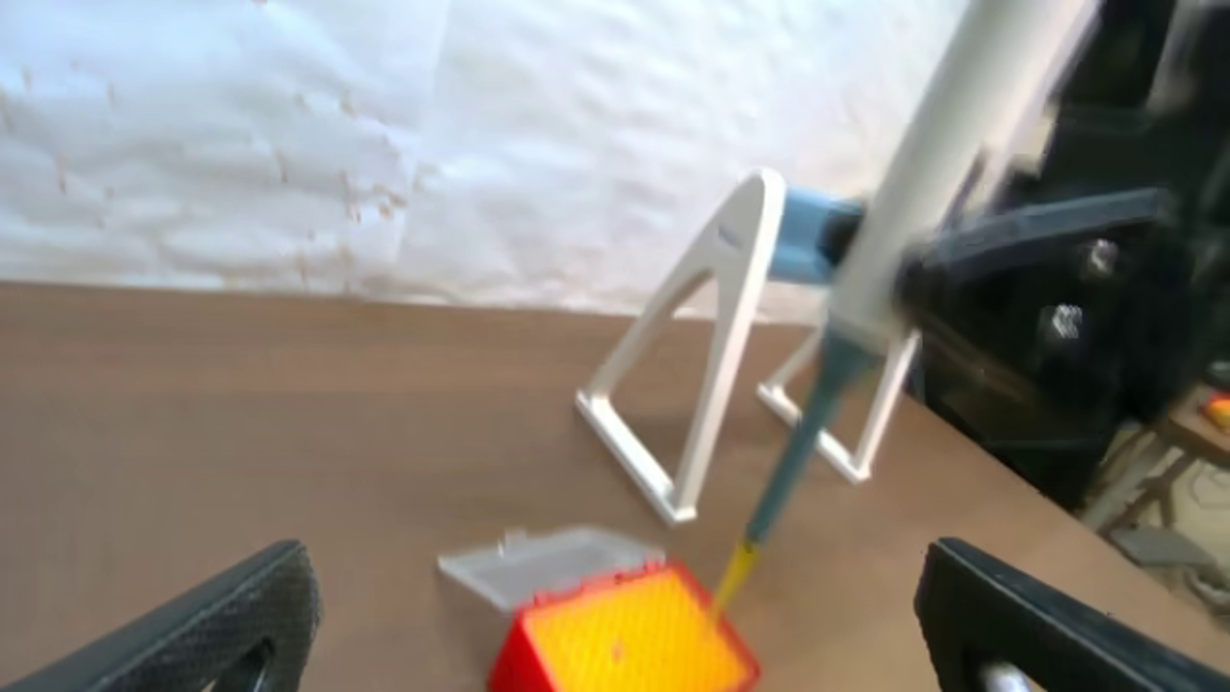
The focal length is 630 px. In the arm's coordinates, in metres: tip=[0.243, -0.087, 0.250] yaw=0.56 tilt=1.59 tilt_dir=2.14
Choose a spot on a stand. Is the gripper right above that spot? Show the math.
Stand: pixel (740, 327)
Spot straight below the gripper: below the image
Error right in the image ≈ 0.116 m
Error up in the image ≈ 0.365 m
Image right, in the arm's axes = (cos(yaw), sin(yaw)) = (cos(0.56), sin(0.56)) = (0.847, 0.531)
Image up, in the arm's axes = (-sin(yaw), cos(yaw)) = (-0.531, 0.847)
Move = error right × image right + error up × image up = 0.116 × (0.847, 0.531) + 0.365 × (-0.531, 0.847) = (-0.096, 0.371) m
Target = tip + move = (0.243, -0.087) + (-0.096, 0.371) = (0.147, 0.284) m
Distance to move = √((-0.096)² + 0.371²) = 0.383 m
Lined up (within 0.02 m)? 0.383 ≥ 0.02, so no
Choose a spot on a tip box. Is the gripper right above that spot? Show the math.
Tip box: pixel (619, 635)
Spot straight below the gripper: below the image
Error right in the image ≈ 0.075 m
Error up in the image ≈ 0.162 m
Image right, in the arm's axes = (cos(yaw), sin(yaw)) = (cos(0.56), sin(0.56)) = (0.847, 0.531)
Image up, in the arm's axes = (-sin(yaw), cos(yaw)) = (-0.531, 0.847)
Move = error right × image right + error up × image up = 0.075 × (0.847, 0.531) + 0.162 × (-0.531, 0.847) = (-0.022, 0.177) m
Target = tip + move = (0.243, -0.087) + (-0.022, 0.177) = (0.221, 0.090) m
Distance to move = √((-0.022)² + 0.177²) = 0.178 m
Lined up (within 0.02 m)? 0.178 ≥ 0.02, so no
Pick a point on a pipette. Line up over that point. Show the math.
Pipette: pixel (923, 212)
Spot straight below the gripper: below the image
Error right in the image ≈ 0.062 m
Error up in the image ≈ 0.102 m
Image right, in the arm's axes = (cos(yaw), sin(yaw)) = (cos(0.56), sin(0.56)) = (0.847, 0.531)
Image up, in the arm's axes = (-sin(yaw), cos(yaw)) = (-0.531, 0.847)
Move = error right × image right + error up × image up = 0.062 × (0.847, 0.531) + 0.102 × (-0.531, 0.847) = (-0.002, 0.119) m
Target = tip + move = (0.243, -0.087) + (-0.002, 0.119) = (0.241, 0.032) m
Distance to move = √((-0.002)² + 0.119²) = 0.119 m
Already lined up (within 0.02 m)? 0.119 ≥ 0.02, so no
